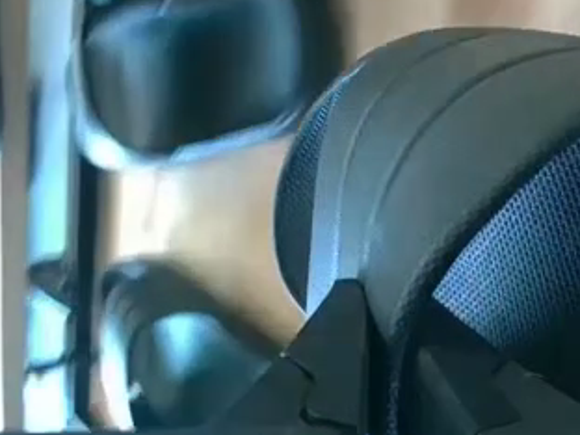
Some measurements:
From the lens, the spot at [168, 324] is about 0.423 metres away.
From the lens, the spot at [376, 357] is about 0.085 metres away.
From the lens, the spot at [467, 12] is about 0.258 metres away.
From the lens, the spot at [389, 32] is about 0.290 metres away.
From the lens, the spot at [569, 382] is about 0.124 metres away.
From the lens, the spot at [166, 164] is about 0.415 metres away.
